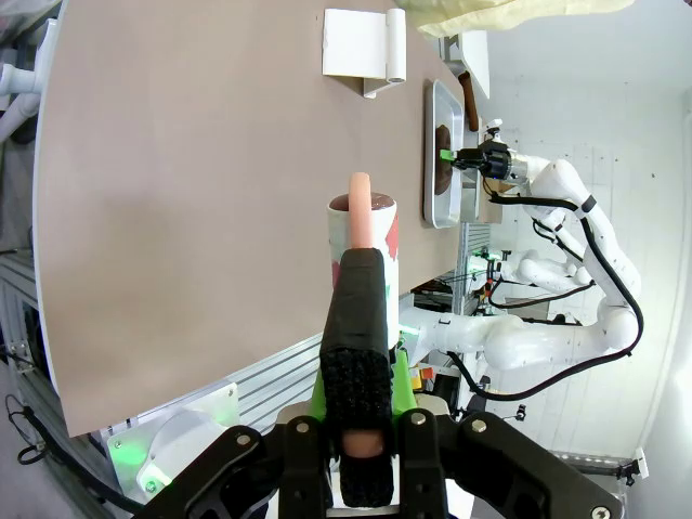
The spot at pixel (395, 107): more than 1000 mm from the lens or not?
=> no
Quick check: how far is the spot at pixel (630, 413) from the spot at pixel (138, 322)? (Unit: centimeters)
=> Around 506.0 cm, point to point.
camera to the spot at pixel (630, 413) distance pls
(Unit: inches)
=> 137.1 in from the camera.
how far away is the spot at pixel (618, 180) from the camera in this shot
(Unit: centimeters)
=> Maybe 325.8 cm.
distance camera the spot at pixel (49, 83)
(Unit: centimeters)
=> The spot at pixel (49, 83) sits about 19.2 cm away.
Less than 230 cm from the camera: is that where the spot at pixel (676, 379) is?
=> no
